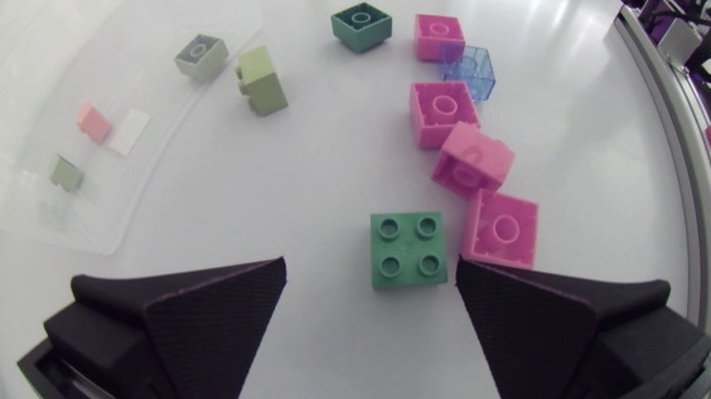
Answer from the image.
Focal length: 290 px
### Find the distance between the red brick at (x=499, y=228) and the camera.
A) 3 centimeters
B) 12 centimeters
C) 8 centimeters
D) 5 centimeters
B) 12 centimeters

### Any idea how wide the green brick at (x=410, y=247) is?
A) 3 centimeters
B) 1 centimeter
A) 3 centimeters

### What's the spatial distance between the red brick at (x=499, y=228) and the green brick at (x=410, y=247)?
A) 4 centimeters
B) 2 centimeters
A) 4 centimeters

